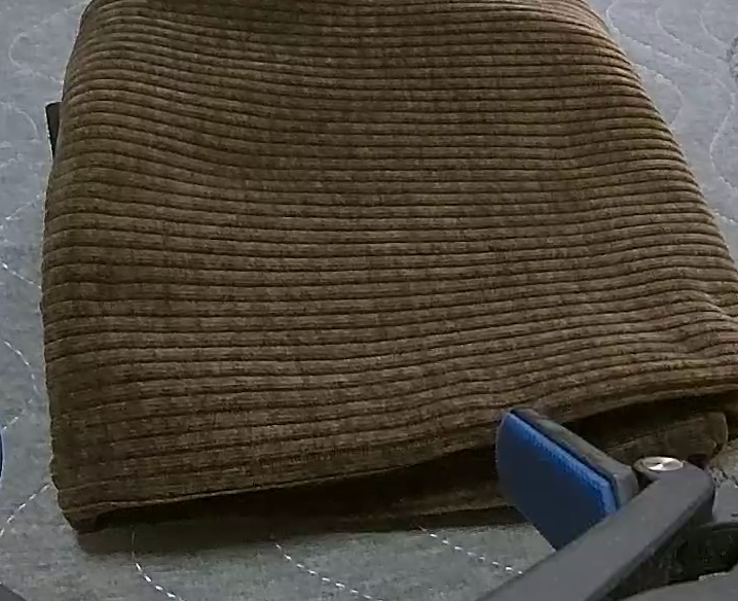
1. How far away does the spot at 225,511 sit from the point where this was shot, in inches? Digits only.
10.6
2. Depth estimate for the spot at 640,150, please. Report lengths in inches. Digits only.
13.4
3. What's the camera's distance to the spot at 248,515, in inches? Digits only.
10.6
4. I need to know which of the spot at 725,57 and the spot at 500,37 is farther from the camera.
spot at 725,57
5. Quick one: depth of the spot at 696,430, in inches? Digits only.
10.7
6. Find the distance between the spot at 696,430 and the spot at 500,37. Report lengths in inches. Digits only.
7.9
